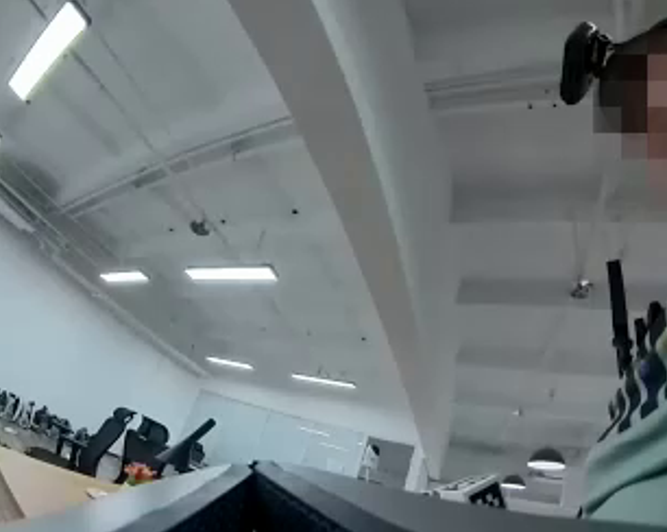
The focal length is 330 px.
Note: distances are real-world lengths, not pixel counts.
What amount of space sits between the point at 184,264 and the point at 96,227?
69.02 inches

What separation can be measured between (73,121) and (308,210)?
9.288ft

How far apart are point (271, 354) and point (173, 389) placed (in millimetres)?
2600

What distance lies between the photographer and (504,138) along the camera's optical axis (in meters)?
2.491

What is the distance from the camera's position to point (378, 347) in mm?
5827

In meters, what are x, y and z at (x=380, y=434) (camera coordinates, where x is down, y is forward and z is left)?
(3.108, 5.812, -0.981)

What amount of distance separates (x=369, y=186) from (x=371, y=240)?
0.970 ft

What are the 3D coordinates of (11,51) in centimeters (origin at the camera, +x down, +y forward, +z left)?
(-226.8, 196.1, 292.5)

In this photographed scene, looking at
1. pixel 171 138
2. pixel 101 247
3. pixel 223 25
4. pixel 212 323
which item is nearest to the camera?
pixel 223 25

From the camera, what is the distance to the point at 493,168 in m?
2.731

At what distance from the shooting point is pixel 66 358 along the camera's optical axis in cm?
456.7

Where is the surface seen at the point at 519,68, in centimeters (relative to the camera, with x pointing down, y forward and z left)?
(-119.8, 186.3, -118.5)

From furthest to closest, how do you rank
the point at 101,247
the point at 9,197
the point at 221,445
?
1. the point at 221,445
2. the point at 101,247
3. the point at 9,197

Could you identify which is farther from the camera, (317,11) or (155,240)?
(155,240)

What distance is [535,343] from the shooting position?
170.12 inches

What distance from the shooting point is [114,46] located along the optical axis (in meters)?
2.081

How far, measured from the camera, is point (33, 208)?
3583mm

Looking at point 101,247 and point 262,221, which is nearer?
point 262,221

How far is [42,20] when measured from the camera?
5.829 ft

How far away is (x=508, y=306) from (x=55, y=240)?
6.674 meters

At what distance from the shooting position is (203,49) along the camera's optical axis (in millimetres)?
2121

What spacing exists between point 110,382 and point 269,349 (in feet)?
11.540

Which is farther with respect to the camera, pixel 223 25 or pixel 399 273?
pixel 223 25
